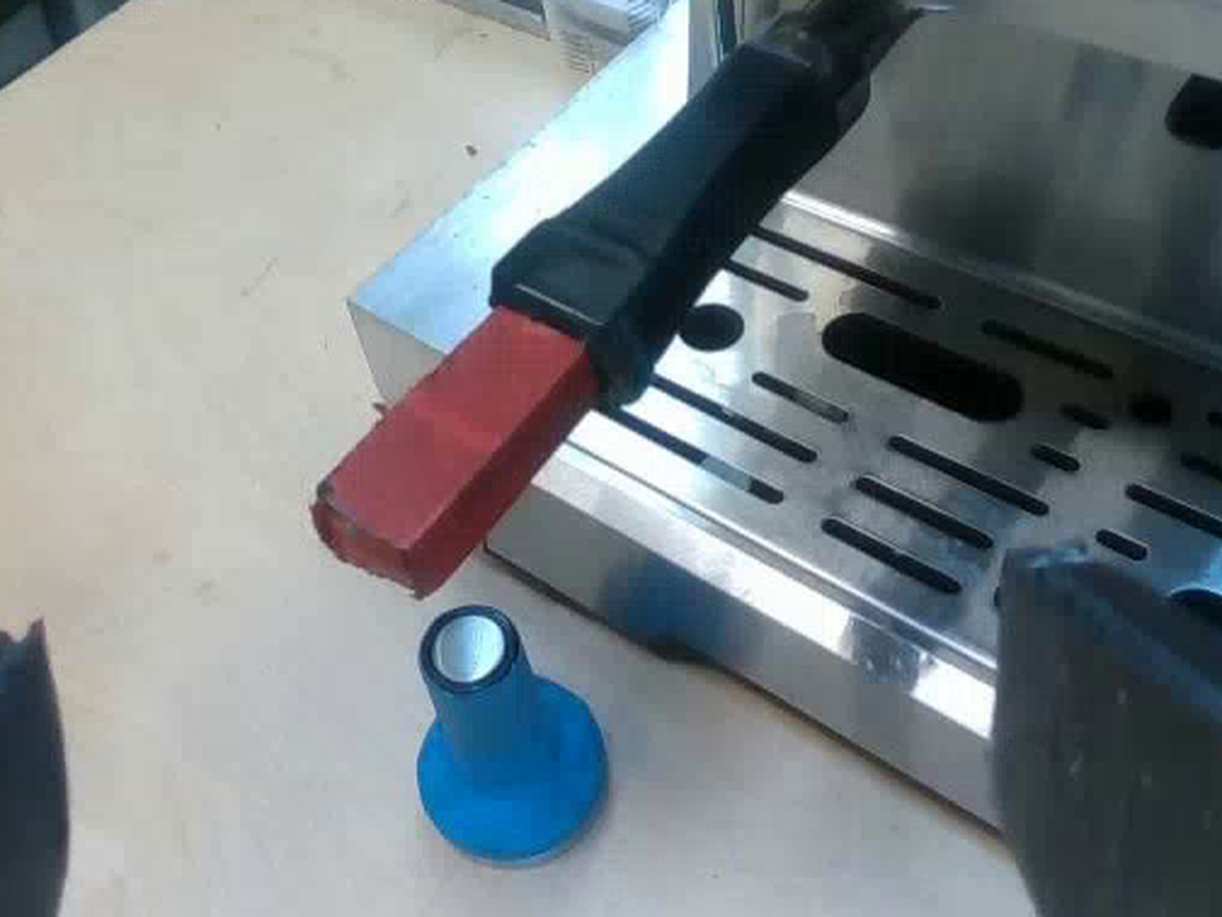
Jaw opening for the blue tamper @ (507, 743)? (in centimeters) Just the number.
4.7
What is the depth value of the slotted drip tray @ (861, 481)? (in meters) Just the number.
0.378
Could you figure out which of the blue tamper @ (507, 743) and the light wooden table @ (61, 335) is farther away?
light wooden table
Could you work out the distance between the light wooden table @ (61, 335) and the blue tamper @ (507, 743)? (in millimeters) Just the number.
274
